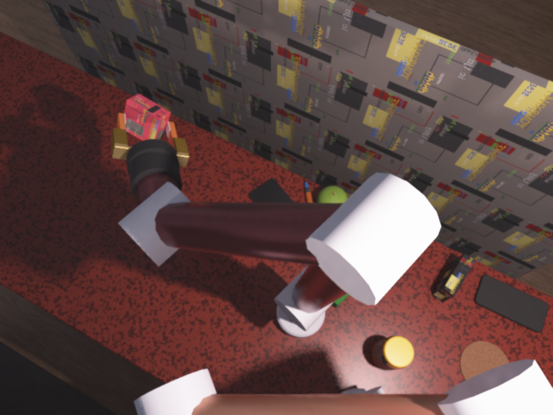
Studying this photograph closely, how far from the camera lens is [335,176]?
1.42 m

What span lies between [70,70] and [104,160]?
0.982ft

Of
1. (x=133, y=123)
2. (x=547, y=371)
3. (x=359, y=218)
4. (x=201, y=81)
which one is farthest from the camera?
(x=201, y=81)

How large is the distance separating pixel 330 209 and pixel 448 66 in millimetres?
582

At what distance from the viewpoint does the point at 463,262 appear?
0.93 metres

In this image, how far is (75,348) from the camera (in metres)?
1.81

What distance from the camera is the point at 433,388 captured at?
90.4 centimetres

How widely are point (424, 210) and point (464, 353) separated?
700 mm

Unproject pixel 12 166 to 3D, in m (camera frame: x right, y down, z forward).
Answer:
(-0.643, -0.100, 1.079)

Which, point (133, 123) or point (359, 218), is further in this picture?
point (133, 123)

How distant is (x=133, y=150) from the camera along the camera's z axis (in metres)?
0.65

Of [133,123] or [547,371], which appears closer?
[133,123]

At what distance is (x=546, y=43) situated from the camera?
242.9cm

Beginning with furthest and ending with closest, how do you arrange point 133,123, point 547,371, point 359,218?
point 547,371 → point 133,123 → point 359,218

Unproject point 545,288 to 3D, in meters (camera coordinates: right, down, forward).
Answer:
(1.169, 0.353, 1.927)

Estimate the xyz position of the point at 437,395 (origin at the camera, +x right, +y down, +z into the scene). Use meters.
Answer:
(0.166, 0.193, 0.456)

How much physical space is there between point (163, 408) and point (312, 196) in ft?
2.04

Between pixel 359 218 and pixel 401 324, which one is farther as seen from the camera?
pixel 401 324

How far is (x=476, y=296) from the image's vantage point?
0.97 meters

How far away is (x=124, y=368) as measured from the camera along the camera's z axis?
1.79 m

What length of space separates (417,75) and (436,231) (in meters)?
0.61

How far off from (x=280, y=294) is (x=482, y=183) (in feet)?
2.05

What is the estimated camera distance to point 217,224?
1.557 ft
